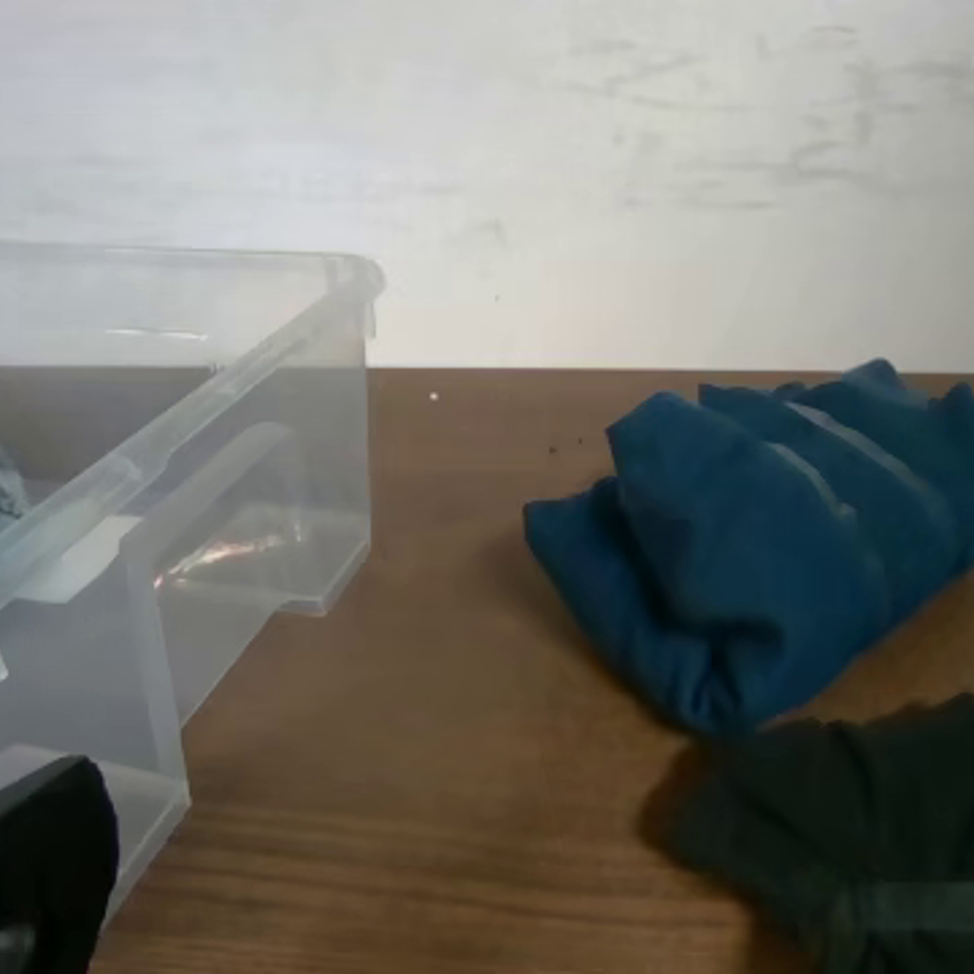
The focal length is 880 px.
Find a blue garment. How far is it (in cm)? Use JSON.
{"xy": [799, 501], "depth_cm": 30.5}
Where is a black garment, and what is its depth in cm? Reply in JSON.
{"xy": [842, 807], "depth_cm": 25.6}
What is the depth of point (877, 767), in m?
0.263
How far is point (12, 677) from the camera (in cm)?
21.5
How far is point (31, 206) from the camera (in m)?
0.602
